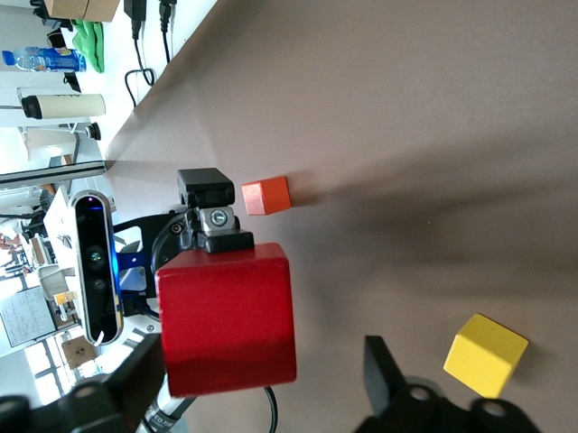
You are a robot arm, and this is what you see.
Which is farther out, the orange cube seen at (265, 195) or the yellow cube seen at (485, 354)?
the orange cube
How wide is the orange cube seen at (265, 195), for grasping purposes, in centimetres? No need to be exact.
approx. 7 centimetres
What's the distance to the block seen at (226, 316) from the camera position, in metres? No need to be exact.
approx. 0.14 metres
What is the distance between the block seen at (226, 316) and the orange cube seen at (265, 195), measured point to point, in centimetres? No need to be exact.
approx. 36 centimetres
